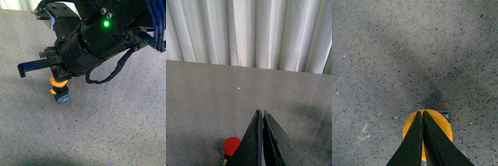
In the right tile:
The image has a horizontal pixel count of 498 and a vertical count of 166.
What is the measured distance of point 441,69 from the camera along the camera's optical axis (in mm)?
178

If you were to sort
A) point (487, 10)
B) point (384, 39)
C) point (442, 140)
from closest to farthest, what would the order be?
point (442, 140) < point (487, 10) < point (384, 39)

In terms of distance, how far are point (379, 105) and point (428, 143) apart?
0.440 ft

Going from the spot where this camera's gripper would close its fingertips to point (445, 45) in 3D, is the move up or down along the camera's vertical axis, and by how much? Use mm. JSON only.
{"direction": "up", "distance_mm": 72}

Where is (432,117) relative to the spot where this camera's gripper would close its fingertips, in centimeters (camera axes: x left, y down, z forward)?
(-0.7, 0.1, -0.3)

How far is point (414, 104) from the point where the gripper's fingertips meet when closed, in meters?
0.085

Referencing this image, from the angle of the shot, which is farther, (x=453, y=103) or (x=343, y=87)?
(x=343, y=87)

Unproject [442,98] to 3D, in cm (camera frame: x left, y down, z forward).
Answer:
(-3.4, 2.0, 17.4)

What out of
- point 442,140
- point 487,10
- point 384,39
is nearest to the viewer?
point 442,140

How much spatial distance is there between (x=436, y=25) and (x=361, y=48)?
0.398 ft

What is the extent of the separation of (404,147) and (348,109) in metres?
0.184

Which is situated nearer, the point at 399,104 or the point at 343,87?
the point at 399,104

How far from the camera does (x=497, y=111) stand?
15.6 cm

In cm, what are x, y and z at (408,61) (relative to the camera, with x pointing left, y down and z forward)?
(0.9, -3.1, 19.4)

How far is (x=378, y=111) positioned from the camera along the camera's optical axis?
20.0 centimetres

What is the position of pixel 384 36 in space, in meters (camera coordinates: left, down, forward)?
(0.047, -0.071, 0.211)

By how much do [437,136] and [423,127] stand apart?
0.013 metres

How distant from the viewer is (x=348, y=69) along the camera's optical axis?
0.224 metres

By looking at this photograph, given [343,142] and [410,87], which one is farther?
[343,142]

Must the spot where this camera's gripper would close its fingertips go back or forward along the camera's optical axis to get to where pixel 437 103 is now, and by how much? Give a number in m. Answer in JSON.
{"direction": "forward", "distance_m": 0.075}

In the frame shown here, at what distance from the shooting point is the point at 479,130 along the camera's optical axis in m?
0.158

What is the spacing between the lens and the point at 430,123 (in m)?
0.083

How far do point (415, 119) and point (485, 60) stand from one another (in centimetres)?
12.3

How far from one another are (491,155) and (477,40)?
0.134 meters

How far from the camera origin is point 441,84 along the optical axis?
0.177 m

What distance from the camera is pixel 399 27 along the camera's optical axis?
0.672 feet

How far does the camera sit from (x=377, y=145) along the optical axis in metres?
0.195
